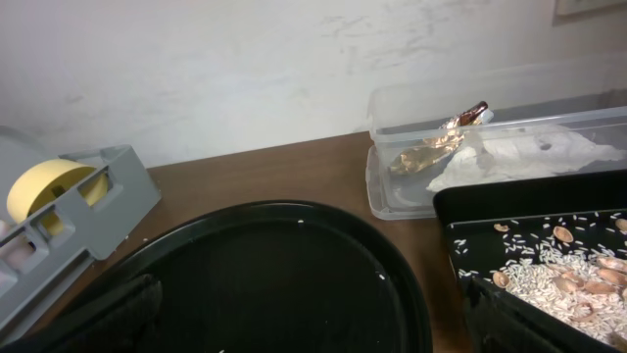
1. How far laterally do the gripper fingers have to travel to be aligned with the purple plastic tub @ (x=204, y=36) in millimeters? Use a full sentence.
No purple plastic tub in view, so I can't say.
2. what sideways move puts the gripper in line with the tub @ (x=391, y=186) in millimeters? Tell me briefly.
My estimate is 89 mm right.
